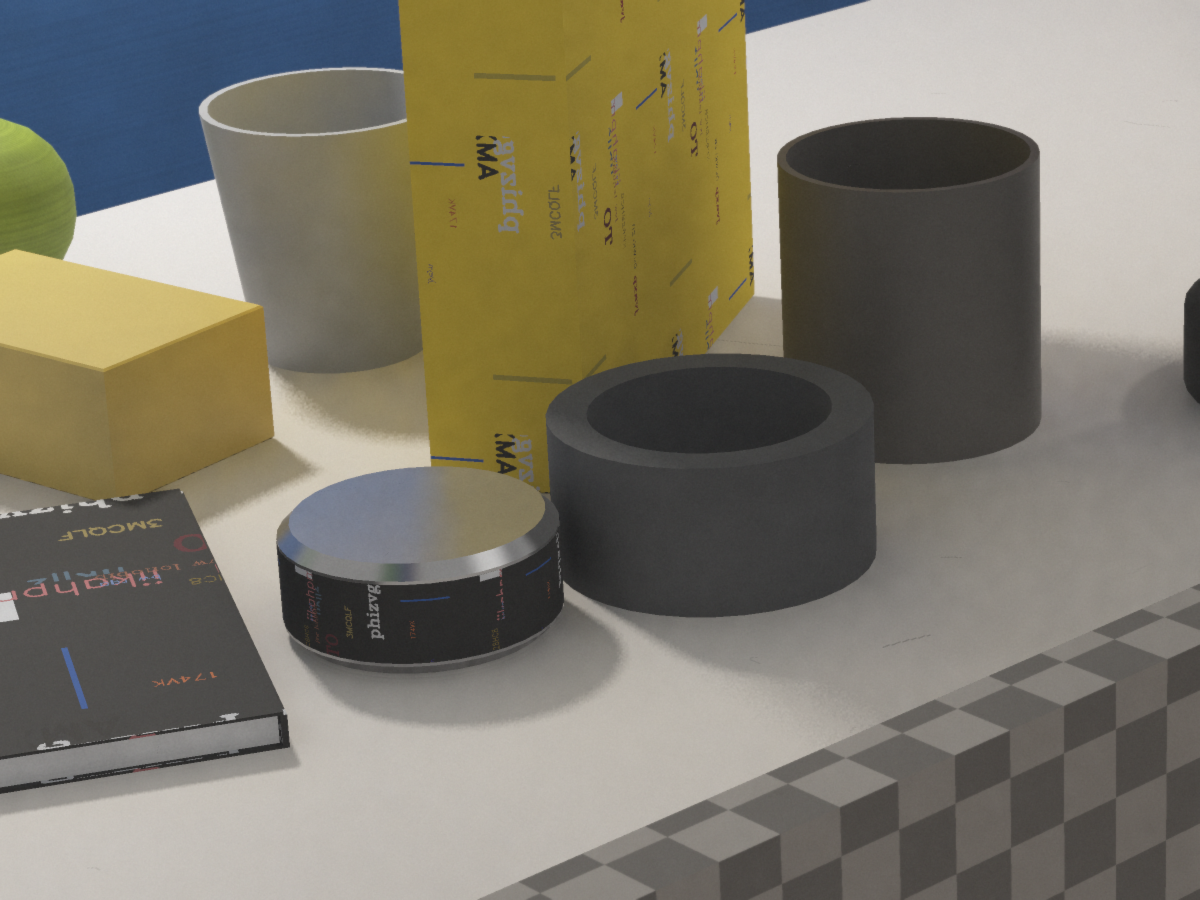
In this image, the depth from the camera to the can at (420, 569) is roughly 1060mm.
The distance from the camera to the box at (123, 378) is 1198mm.
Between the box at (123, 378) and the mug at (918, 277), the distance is 261mm.
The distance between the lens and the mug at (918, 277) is 1186mm.
